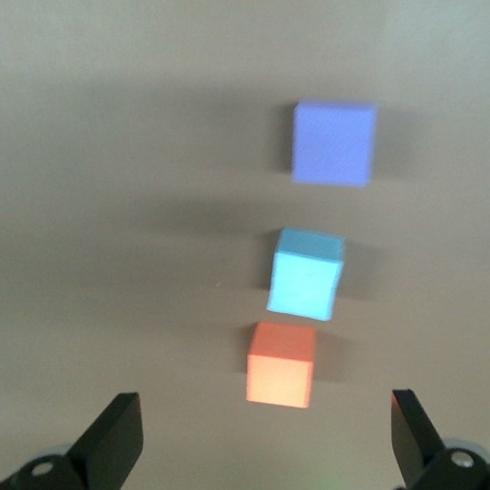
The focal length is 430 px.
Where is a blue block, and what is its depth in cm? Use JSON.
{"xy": [308, 264], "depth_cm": 37.3}
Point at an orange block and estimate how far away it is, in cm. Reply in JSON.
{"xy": [281, 356], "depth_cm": 42.1}
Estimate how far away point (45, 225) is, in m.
0.448
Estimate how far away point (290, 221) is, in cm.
41.6
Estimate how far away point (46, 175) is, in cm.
42.4
